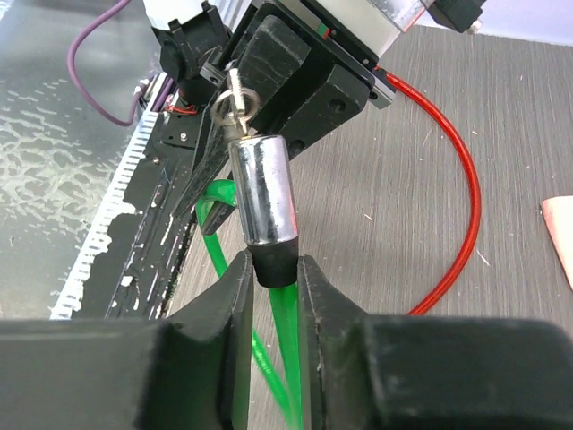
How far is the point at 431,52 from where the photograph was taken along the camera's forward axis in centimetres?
60.2

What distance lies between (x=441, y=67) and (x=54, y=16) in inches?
27.52

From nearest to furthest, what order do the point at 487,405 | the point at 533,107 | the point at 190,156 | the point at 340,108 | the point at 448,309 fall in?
the point at 487,405
the point at 340,108
the point at 448,309
the point at 190,156
the point at 533,107

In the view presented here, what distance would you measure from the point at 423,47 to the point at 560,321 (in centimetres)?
46.9

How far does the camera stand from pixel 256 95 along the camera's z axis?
163 mm

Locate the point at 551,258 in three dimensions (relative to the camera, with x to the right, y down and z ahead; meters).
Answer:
(0.348, 0.051, 0.450)

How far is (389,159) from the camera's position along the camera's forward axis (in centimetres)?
51.3

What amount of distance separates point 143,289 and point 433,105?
1.633 feet

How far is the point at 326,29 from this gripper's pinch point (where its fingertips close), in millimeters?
102

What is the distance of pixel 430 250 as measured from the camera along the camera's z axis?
45.5cm

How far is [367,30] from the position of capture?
0.151 meters

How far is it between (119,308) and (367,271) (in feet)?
1.014

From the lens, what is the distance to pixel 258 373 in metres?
0.397

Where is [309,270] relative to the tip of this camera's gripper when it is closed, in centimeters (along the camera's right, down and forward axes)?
(1.2, 0.0, -2.7)

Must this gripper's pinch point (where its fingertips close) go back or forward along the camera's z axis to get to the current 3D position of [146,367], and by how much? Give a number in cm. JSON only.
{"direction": "back", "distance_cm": 10.6}

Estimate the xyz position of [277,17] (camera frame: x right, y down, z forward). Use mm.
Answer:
(-2, -84, 145)

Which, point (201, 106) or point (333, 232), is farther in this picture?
point (201, 106)

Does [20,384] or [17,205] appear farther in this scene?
[17,205]

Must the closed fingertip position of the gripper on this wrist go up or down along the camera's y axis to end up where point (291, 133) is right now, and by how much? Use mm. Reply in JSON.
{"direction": "up", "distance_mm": 61}

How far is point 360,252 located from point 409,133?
210 millimetres

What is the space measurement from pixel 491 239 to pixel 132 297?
0.467 meters

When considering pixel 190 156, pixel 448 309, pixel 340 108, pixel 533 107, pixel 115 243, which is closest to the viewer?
pixel 340 108

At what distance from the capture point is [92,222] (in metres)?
0.470

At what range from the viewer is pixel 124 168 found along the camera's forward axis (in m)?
0.504

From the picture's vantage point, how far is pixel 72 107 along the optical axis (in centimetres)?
55.1

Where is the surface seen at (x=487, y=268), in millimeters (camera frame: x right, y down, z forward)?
(262, 63, 445)

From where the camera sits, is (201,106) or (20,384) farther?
(201,106)
